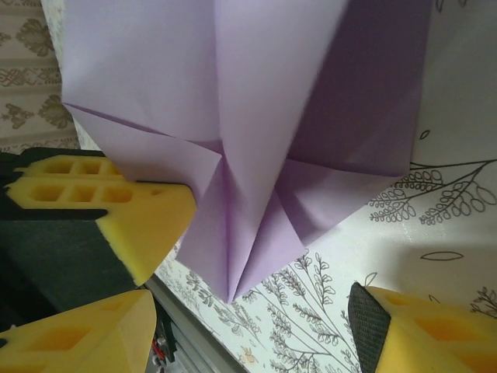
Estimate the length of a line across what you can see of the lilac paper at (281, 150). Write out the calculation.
Actual size ≈ 10.2 cm
Endpoints: (103, 150), (409, 150)
Apparent size = 409 - 103 = 306 px
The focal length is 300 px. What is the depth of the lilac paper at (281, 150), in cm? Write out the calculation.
Distance from the camera = focal length × actual size / apparent size = 300 × 10.2 / 306 = 10.0 cm
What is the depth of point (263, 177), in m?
0.105
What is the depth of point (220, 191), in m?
0.125
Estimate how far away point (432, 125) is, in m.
0.075
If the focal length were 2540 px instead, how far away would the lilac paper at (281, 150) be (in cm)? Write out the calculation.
Distance from the camera = focal length × actual size / apparent size = 2540 × 10.2 / 306 = 84.7 cm
